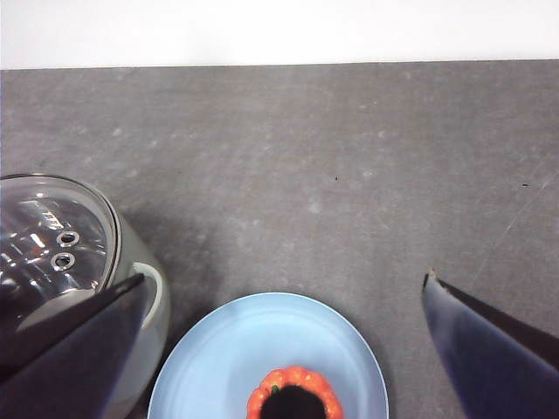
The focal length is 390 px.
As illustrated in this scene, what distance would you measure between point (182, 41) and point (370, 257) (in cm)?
53.9

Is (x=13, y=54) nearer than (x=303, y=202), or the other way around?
(x=303, y=202)

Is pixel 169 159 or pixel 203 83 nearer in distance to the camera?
pixel 169 159

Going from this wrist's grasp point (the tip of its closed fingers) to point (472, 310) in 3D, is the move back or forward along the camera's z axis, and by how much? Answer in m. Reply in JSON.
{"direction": "back", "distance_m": 0.031}

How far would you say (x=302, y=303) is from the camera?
382 mm

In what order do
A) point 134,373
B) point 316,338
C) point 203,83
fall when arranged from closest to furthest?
point 134,373, point 316,338, point 203,83

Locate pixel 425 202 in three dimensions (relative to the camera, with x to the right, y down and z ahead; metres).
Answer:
(0.166, -0.007, 0.470)

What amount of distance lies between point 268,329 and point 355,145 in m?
0.287

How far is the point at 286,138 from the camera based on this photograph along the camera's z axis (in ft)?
1.897

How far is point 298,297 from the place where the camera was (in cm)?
38.2

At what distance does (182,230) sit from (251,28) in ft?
1.284

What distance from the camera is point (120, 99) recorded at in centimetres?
70.2

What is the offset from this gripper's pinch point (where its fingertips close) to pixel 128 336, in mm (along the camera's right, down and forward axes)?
(-45, 11, -21)

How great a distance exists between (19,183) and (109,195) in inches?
7.12

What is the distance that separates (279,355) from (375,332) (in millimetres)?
93

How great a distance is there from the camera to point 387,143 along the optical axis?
544 millimetres

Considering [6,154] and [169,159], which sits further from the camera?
[6,154]

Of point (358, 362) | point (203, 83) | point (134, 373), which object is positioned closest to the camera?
point (134, 373)

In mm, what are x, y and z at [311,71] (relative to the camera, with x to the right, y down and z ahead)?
(43, -240, 688)

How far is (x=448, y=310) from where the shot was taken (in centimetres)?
11.2

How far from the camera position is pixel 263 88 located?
0.670 m

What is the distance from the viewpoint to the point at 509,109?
55.8cm

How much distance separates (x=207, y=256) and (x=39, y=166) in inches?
13.49

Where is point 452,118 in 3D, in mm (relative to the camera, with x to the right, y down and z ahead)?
(236, -128, 561)

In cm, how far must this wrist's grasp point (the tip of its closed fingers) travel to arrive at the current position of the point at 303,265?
30.4

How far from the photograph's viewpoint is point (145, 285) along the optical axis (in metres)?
0.122

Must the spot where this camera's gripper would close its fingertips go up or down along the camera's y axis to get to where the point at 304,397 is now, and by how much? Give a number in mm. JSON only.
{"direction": "down", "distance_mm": 115}
